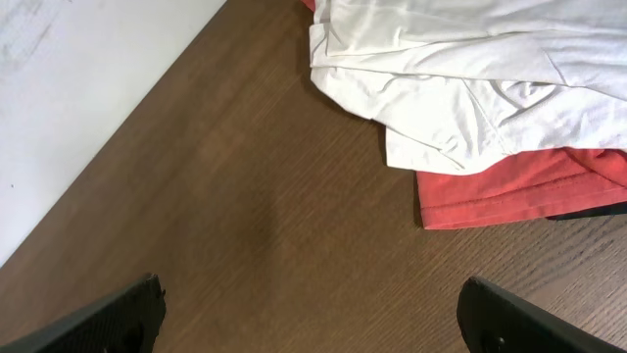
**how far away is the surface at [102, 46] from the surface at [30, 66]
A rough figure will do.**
0.06 m

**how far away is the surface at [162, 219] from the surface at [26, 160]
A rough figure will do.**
0.16 m

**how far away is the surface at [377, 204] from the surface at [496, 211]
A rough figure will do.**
0.09 m

